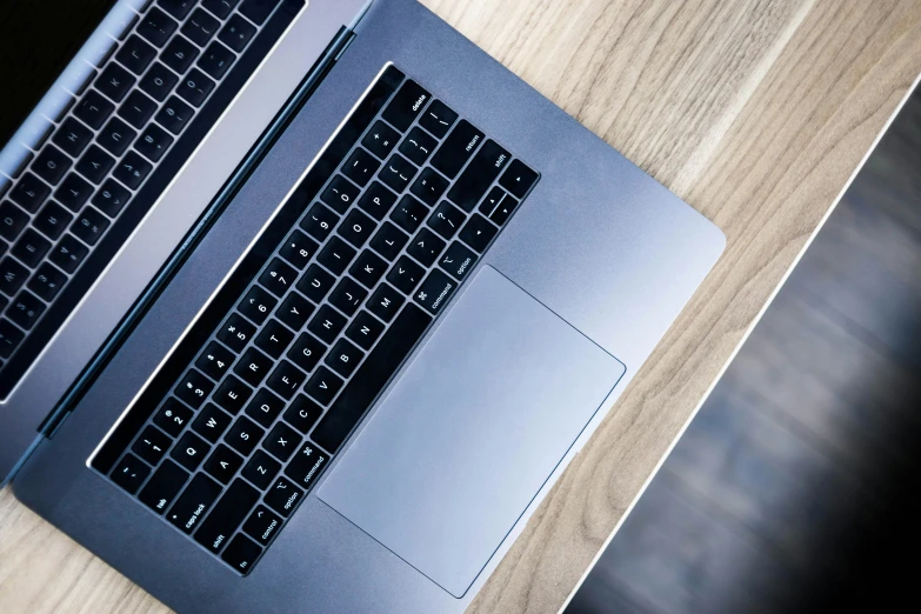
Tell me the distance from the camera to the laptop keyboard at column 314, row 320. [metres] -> 0.565 m.
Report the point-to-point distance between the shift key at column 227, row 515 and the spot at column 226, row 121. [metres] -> 0.212 m.
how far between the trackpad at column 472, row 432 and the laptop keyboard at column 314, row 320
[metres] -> 0.107 m.
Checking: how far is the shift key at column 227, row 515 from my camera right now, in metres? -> 0.565 m.
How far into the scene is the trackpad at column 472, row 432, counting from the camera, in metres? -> 0.581 m.
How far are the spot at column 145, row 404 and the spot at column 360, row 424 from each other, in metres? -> 0.116 m.
